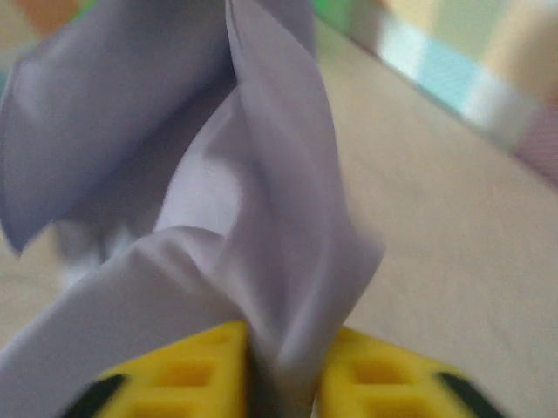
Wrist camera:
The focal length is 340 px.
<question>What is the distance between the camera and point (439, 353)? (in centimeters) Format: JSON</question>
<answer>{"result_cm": 33.1}</answer>
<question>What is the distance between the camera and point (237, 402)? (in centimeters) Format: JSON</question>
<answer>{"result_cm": 6.1}</answer>
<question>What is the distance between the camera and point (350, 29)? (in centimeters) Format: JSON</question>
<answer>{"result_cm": 60.9}</answer>
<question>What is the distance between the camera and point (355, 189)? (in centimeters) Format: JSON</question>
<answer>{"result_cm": 44.5}</answer>
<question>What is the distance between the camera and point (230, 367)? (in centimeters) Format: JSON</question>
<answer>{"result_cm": 6.6}</answer>
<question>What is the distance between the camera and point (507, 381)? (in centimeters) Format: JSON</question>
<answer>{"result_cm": 31.1}</answer>
